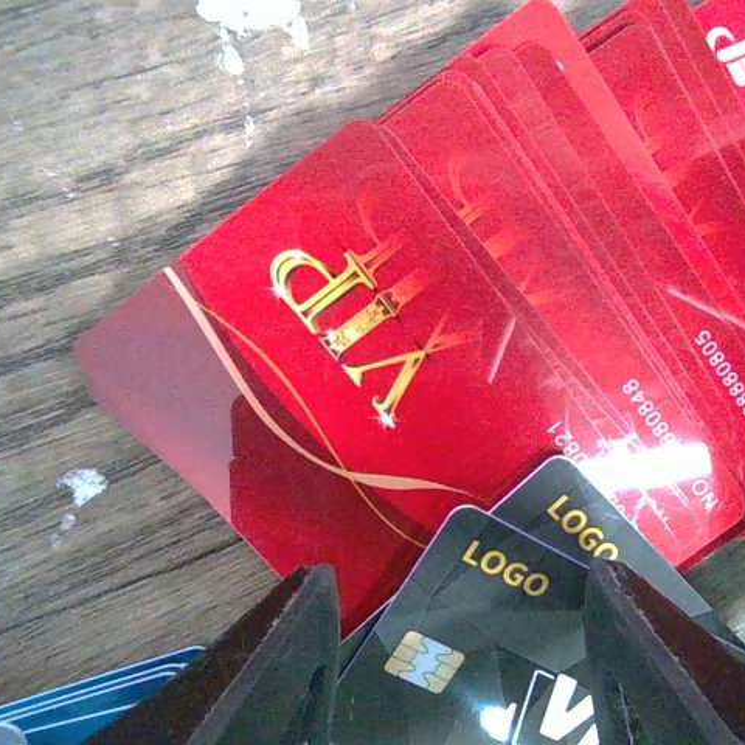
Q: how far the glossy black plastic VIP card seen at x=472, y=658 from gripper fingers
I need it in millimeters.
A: 11 mm
